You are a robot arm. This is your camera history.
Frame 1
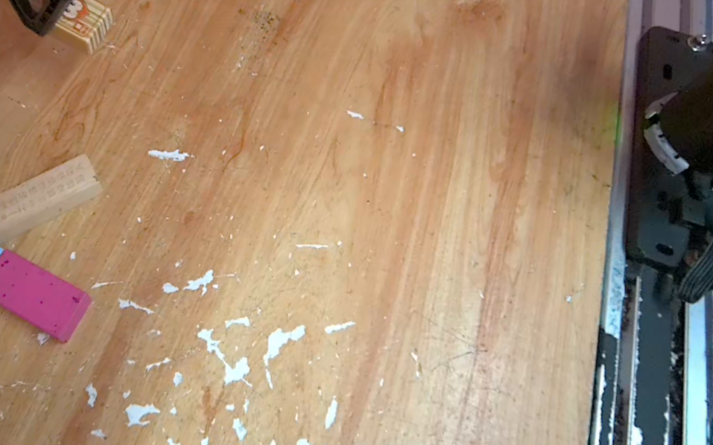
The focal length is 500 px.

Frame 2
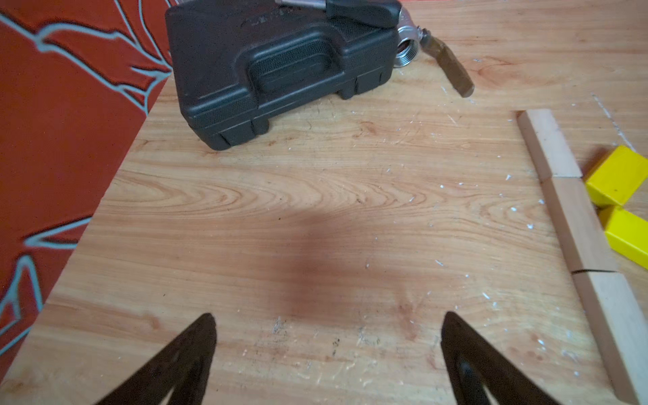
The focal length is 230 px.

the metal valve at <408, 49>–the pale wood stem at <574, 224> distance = 9.3 inches
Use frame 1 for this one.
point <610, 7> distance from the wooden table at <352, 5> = 8.5 inches
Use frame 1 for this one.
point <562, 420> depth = 13.0 inches
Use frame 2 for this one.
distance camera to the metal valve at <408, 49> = 11.0 inches
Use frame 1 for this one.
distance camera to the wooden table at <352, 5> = 16.7 inches
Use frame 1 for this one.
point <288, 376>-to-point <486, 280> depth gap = 2.3 inches
